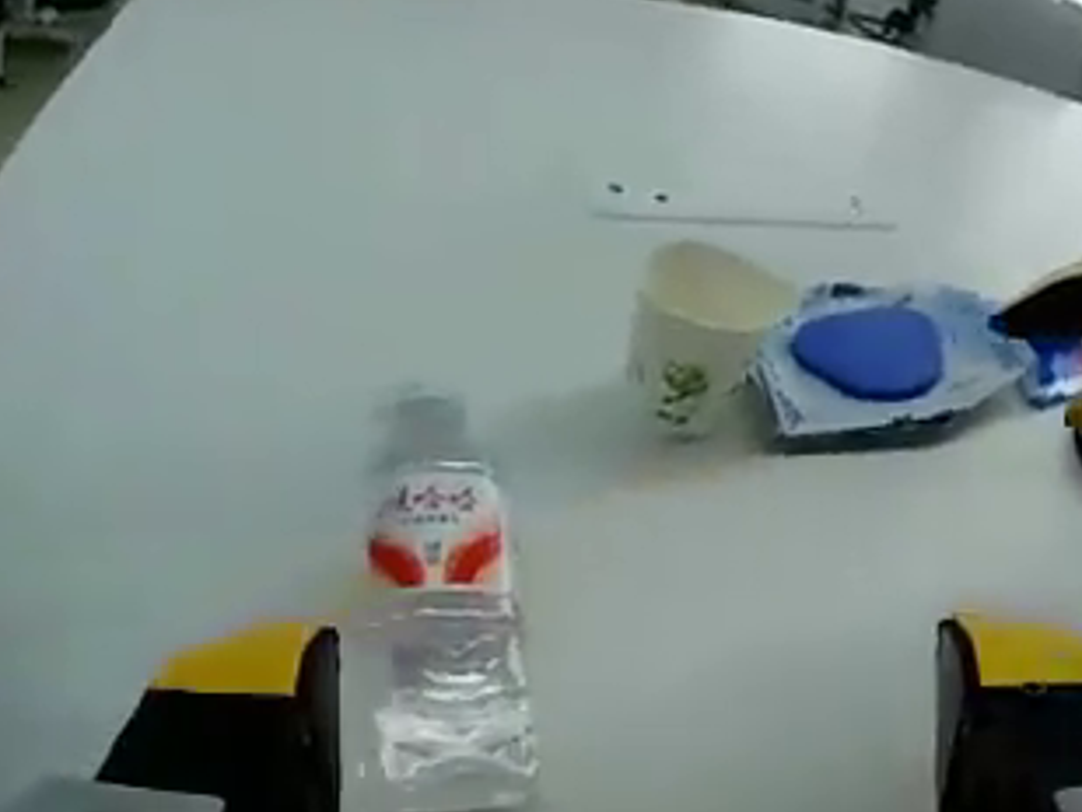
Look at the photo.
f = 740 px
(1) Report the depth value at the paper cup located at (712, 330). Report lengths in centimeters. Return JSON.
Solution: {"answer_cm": 31.6}
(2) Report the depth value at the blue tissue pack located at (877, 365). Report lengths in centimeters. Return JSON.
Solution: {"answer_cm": 43.1}
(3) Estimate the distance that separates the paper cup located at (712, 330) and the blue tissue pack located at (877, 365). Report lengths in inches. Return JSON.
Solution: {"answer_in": 6.4}
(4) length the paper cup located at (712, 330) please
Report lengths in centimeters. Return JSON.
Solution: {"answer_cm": 8.3}
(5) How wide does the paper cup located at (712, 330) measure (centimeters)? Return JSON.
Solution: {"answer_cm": 5.7}
